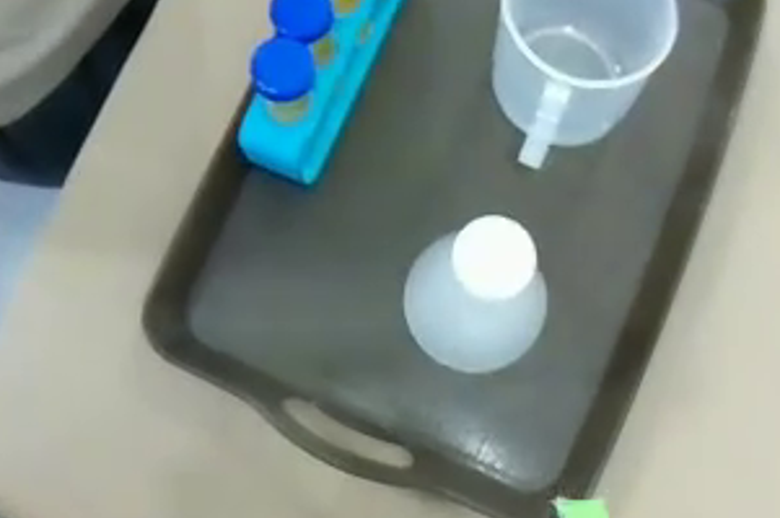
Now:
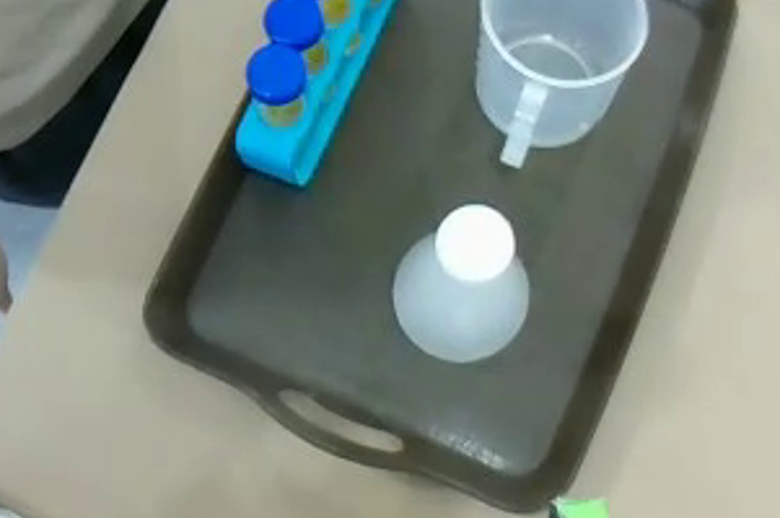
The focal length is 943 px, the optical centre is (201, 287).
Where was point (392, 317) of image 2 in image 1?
[403, 324]
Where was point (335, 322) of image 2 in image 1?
[343, 328]
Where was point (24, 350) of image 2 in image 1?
[18, 354]
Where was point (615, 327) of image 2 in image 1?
[636, 338]
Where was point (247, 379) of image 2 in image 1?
[250, 388]
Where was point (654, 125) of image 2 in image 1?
[679, 124]
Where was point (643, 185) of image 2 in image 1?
[667, 187]
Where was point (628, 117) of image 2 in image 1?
[652, 115]
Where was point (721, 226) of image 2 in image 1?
[747, 231]
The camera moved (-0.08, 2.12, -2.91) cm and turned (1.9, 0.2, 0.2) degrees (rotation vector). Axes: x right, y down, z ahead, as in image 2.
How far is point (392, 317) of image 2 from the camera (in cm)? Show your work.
Same point in image 1: (403, 324)
Lens distortion: small
Corrected for the turn = (403, 324) rotated by (-1.9, -0.2, -0.2) degrees = (400, 355)
Shift in y = 355 - 317 = 38 px
Pixels from centre = 355 - 287 = 68 px
Depth = (focal length · move down - pixels from centre · move ahead) / shift = (943 · 2.12 - 68 · (-2.91)) / 38 = (1999.16 - (-197.88)) / 38 = 2197.04 / 38 = 57.8 cm
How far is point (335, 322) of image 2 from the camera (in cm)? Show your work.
Same point in image 1: (343, 328)
Lens distortion: small
Corrected for the turn = (343, 328) rotated by (-1.9, -0.2, -0.2) degrees = (340, 359)
Shift in y = 359 - 322 = 37 px
Pixels from centre = 359 - 287 = 72 px
Depth = (focal length · move down - pixels from centre · move ahead) / shift = (943 · 2.12 - 72 · (-2.91)) / 37 = (1999.16 - (-209.52)) / 37 = 2208.68 / 37 = 59.7 cm
